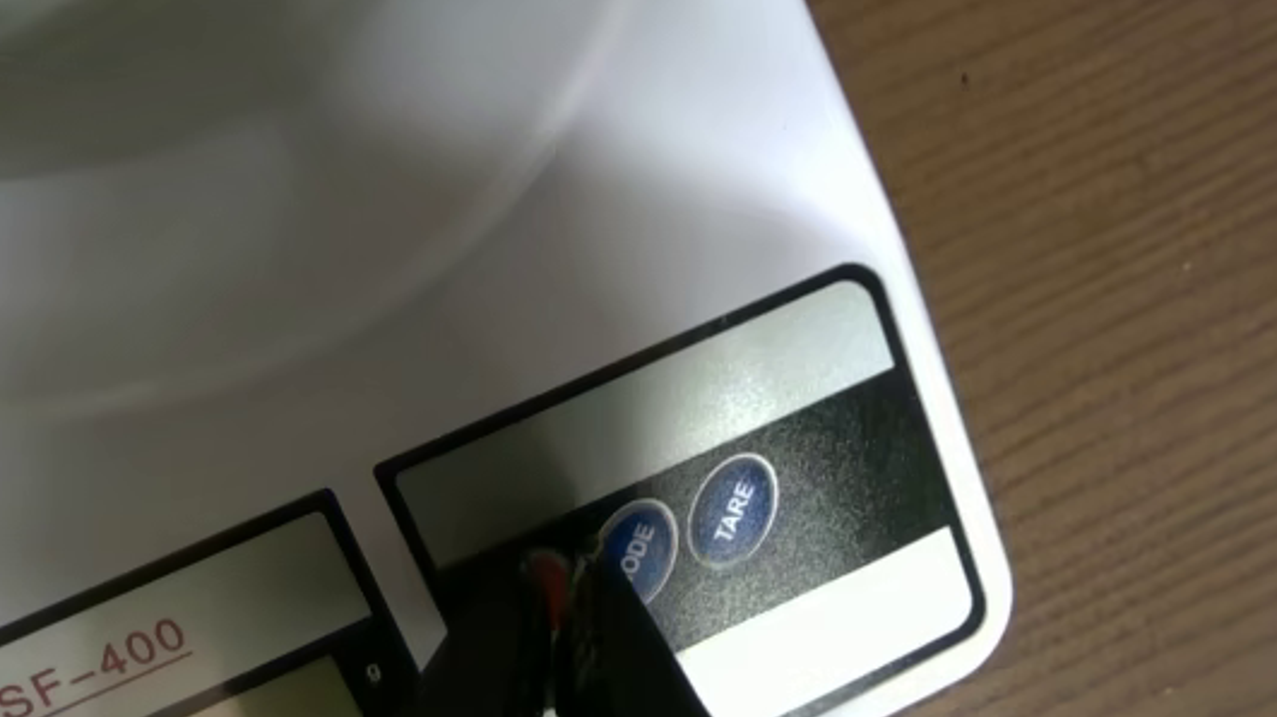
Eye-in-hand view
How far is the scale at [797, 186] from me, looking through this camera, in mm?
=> 100 mm
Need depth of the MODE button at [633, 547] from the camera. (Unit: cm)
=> 10.1 cm
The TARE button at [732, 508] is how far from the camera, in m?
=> 0.102 m
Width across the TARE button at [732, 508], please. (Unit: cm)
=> 1.1 cm
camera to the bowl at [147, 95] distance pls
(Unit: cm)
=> 9.3 cm
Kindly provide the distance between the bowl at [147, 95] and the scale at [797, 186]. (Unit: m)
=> 0.081 m
